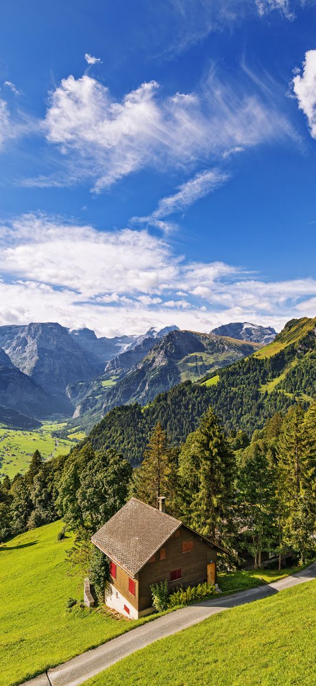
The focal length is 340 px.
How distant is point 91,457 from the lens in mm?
76000

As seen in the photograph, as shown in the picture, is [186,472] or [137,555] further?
[186,472]

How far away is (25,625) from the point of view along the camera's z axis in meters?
35.2

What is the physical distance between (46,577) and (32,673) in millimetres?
26507

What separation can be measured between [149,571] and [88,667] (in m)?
9.30

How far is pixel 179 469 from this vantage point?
192ft

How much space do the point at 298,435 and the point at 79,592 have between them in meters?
32.9

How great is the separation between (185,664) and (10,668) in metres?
15.3

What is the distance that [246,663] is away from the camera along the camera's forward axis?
19.7 metres

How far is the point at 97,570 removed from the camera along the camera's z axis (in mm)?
37906

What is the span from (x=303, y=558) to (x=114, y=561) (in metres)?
25.2

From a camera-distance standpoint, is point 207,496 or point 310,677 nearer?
point 310,677

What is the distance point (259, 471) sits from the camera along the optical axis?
39312mm

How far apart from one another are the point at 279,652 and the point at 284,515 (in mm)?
23085

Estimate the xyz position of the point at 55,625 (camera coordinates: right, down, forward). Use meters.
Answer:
(-10.19, 27.89, 33.53)

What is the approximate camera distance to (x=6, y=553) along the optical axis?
6838 cm

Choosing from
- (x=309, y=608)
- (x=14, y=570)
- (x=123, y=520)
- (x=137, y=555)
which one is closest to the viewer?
(x=309, y=608)

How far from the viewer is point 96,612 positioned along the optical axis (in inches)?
1403

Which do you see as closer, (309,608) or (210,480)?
(309,608)

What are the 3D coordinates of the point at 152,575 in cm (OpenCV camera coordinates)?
(-51, 2241, 3275)

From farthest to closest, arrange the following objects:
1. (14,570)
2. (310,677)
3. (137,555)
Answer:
(14,570) → (137,555) → (310,677)

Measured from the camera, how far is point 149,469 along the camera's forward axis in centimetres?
4972

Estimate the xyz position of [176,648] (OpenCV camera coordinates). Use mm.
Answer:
(1279, 21407, 23750)
